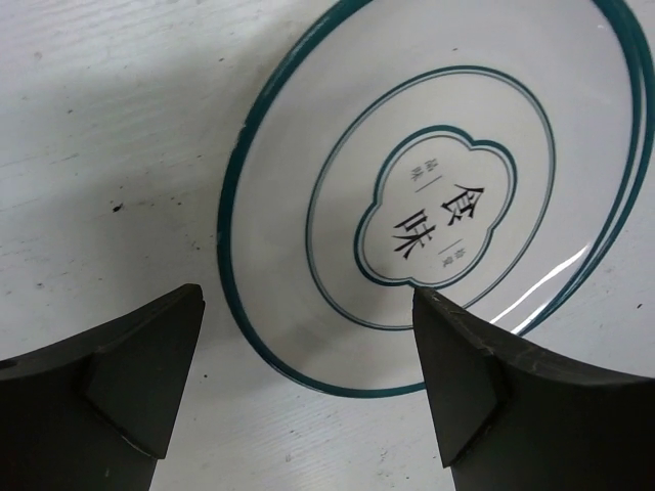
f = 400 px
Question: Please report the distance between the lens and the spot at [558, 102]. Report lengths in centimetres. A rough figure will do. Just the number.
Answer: 17

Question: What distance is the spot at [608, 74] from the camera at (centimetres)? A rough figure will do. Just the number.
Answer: 18

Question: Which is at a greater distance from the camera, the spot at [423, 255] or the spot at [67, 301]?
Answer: spot at [423, 255]

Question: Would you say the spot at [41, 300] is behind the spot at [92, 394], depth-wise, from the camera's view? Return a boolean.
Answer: True

